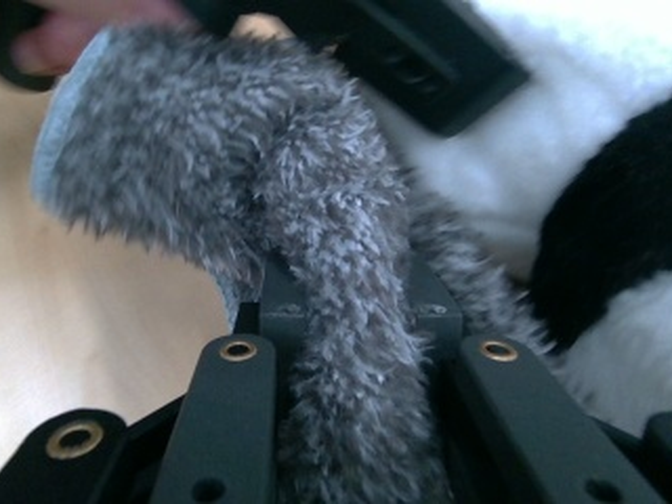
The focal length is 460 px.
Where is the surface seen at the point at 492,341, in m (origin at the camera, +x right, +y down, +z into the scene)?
(0.025, 0.015, 0.076)

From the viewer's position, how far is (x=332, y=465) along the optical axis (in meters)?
0.069

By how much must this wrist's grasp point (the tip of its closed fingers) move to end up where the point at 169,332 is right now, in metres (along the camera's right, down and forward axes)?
(-0.060, 0.022, 0.046)

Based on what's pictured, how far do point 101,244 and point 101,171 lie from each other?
0.090 meters

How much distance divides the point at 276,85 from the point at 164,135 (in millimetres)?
25

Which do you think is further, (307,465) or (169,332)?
(169,332)

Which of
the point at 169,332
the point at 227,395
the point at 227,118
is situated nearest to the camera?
the point at 227,395

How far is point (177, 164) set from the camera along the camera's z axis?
0.091 meters

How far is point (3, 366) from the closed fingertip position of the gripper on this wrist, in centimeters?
12.9

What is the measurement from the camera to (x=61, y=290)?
0.536 ft

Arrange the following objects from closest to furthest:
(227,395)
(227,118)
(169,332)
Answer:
(227,395) → (227,118) → (169,332)

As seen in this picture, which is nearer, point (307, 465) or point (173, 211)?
point (307, 465)

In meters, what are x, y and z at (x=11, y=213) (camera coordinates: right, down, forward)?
(-0.132, -0.016, 0.176)

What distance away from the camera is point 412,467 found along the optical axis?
7.0 cm

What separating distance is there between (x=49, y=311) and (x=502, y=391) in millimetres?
160

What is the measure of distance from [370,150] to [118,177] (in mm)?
52

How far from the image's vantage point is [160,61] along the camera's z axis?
0.093 metres

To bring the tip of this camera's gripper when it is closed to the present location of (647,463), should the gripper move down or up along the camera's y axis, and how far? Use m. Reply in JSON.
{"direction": "down", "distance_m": 0.021}

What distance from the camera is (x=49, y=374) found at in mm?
151

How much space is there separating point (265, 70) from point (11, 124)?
16.6cm

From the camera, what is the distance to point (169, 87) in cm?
9.2

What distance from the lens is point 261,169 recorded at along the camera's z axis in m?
0.092

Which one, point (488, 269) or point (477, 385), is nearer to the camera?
point (477, 385)

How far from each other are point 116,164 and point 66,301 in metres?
0.095

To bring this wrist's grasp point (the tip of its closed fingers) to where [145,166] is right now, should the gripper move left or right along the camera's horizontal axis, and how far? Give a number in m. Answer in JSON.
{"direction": "left", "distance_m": 0.040}

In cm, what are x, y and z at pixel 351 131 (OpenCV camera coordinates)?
(0.3, -2.4, 9.1)

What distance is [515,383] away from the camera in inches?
2.60
